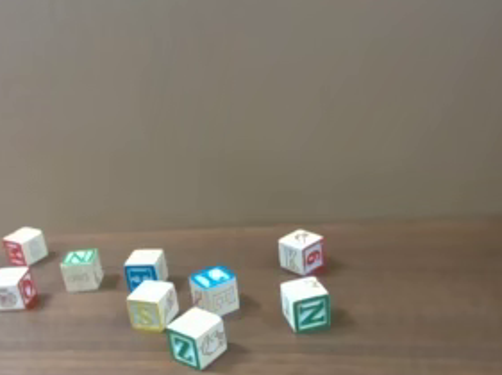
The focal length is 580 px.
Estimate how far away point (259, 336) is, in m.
0.449
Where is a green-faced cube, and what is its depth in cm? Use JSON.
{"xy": [79, 261], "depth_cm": 54.5}
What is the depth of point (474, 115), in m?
0.566
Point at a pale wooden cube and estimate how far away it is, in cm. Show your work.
Position in the image: (150, 300)
Edges: (127, 306), (177, 306)
Span in pixels = 177 - 127 = 50 px
Physical span ≈ 4.1 cm
Depth = focal length · physical span / span in pixels = 580 · 4.1 / 50 = 47.6 cm
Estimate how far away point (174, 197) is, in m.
0.655
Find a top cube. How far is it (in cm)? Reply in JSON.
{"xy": [24, 245], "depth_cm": 60.9}
